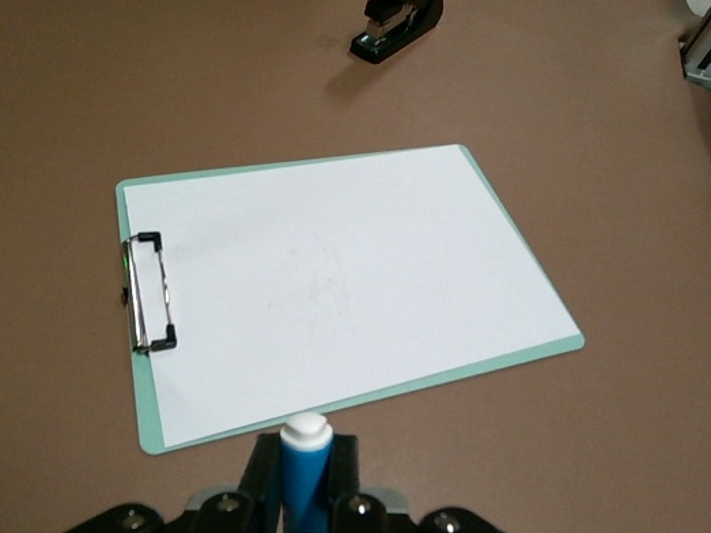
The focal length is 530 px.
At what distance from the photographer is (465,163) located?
0.487 meters

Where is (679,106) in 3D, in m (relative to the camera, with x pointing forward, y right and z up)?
(0.609, 0.371, 0.183)

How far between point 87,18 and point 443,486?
0.553 metres

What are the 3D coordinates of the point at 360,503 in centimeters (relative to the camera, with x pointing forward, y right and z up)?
(11.7, 0.1, -5.3)

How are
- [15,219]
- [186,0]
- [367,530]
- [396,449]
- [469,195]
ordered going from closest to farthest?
1. [367,530]
2. [396,449]
3. [15,219]
4. [469,195]
5. [186,0]

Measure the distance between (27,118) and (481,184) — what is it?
0.392m

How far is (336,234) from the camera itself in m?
0.409

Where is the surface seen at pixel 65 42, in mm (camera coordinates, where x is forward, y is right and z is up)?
(505, -281, 217)

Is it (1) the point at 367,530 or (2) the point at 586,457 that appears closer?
(1) the point at 367,530

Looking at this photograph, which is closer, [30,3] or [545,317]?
[545,317]

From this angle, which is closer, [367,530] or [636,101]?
[367,530]

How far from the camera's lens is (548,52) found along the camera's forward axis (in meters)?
0.639

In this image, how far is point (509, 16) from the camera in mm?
676

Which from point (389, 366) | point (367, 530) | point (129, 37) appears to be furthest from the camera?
point (129, 37)

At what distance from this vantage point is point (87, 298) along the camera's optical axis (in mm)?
344

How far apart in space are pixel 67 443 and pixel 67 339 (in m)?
0.068

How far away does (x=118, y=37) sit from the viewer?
52.3cm

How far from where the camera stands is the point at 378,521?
4.41 inches

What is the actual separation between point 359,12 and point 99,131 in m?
0.343

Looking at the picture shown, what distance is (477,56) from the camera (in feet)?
1.993

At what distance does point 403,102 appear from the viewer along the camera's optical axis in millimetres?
531

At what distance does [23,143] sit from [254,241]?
0.210 metres

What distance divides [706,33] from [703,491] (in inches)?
22.12
